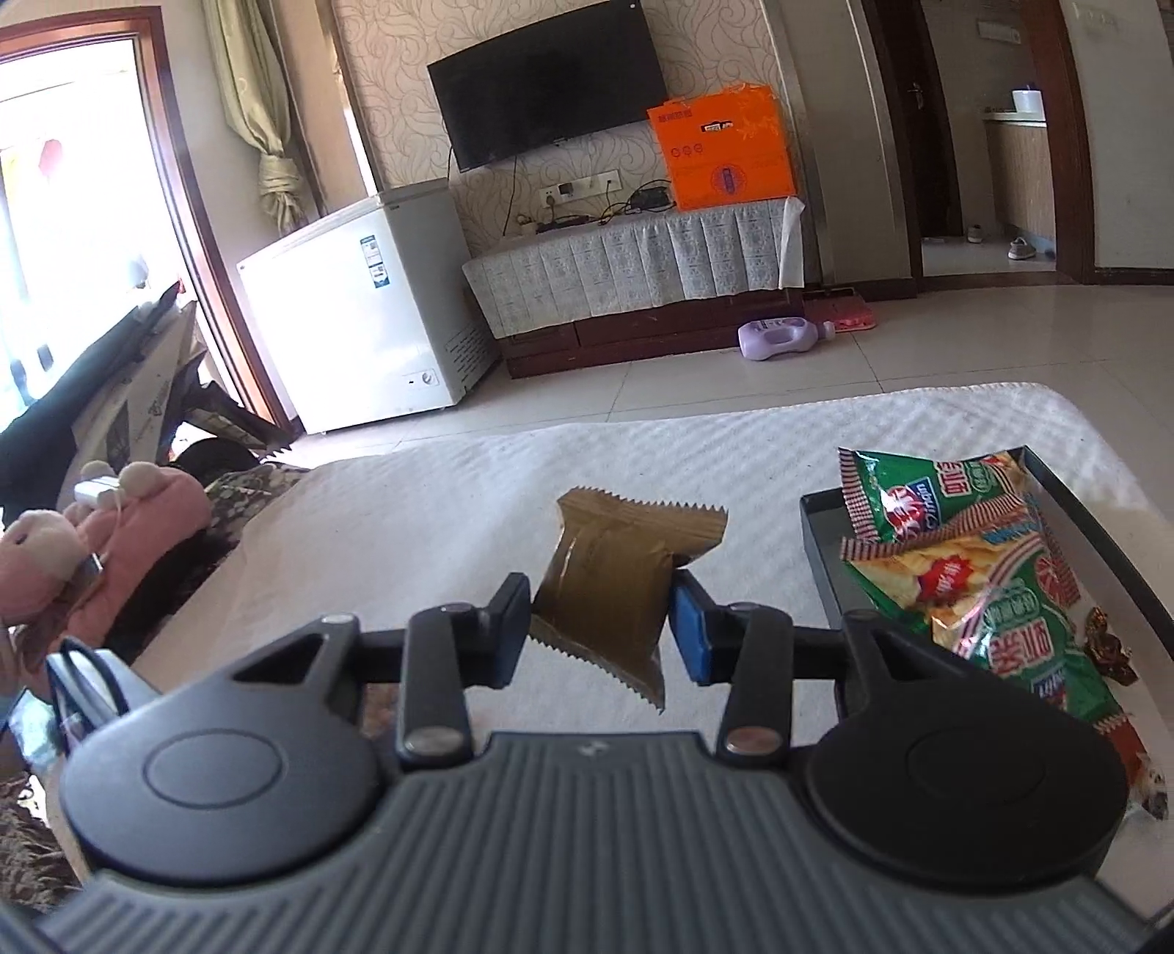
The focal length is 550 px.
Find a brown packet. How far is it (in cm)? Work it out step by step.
Position in the image: (601, 604)
Edges: (590, 662), (646, 502)
Apparent size = √((646 − 590)² + (662 − 502)²) = 170 px
Physical size ≈ 4.4 cm
Depth = focal length × physical size / apparent size = 550 × 4.4 / 170 = 14.2 cm
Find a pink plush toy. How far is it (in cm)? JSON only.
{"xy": [165, 508], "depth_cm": 50.9}
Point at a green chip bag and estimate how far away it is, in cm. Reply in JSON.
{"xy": [894, 498], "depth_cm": 25.8}
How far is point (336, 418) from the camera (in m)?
2.21
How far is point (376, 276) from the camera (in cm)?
179.0
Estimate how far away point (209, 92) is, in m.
1.69
